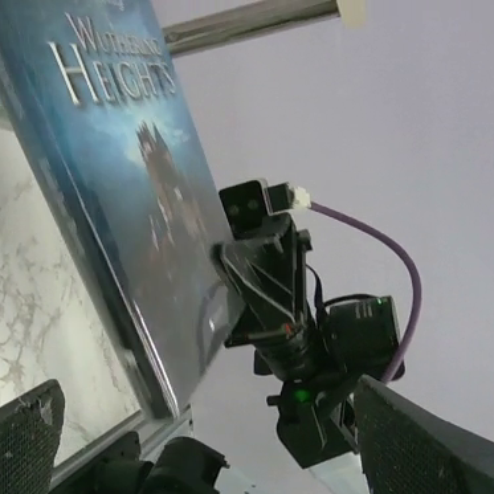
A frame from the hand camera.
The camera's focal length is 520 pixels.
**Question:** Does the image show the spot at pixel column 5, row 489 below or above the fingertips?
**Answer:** The spot at pixel column 5, row 489 appears below the fingertips in the image.

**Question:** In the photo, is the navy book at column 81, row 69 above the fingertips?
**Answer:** Yes.

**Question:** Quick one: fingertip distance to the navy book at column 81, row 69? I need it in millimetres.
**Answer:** 150 mm, roughly.

